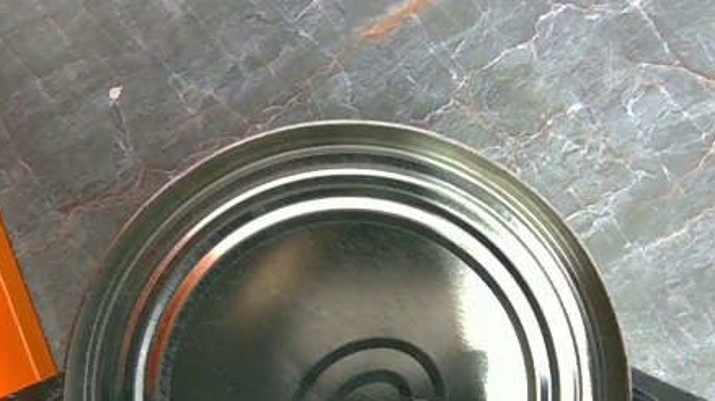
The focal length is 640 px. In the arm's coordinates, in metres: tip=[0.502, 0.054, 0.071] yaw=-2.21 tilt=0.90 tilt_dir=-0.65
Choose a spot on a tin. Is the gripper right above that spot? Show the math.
Tin: at (348, 370)
Spot straight below the gripper: (349, 347)
Offset right in the image ≈ 0.000 m
Offset up in the image ≈ 0.001 m
Image right, in the arm's axes = (cos(yaw), sin(yaw)) = (cos(-2.21), sin(-2.21)) = (-0.597, -0.803)
Image up, in the arm's axes = (-sin(yaw), cos(yaw)) = (0.803, -0.597)
Move = offset right × image right + offset up × image up = 0.000 × (-0.597, -0.803) + 0.001 × (0.803, -0.597) = (0.001, -0.001) m
Goal = tip + move = (0.502, 0.054) + (0.001, -0.001) = (0.503, 0.053) m
Length of the move = √(0.001² + (-0.001)²) = 0.001 m
Lined up (within 0.02 m)? 0.001 < 0.02, so yes
